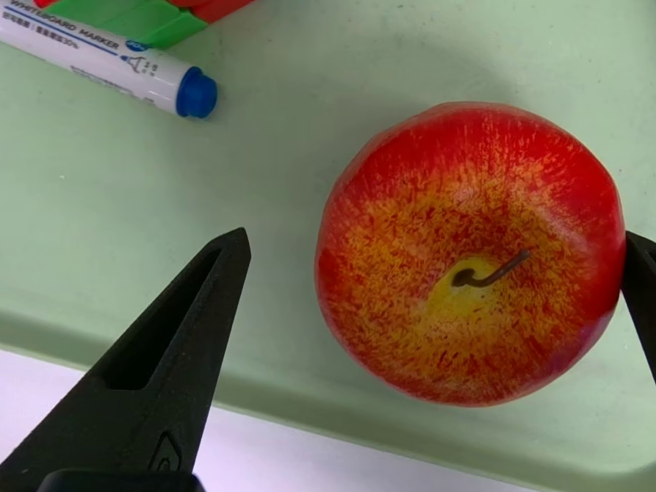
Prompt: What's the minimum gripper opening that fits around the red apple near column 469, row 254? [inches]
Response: 2.7

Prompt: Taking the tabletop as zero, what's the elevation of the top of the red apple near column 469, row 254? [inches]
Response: 2.8

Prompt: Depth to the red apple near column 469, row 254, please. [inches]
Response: 4.1

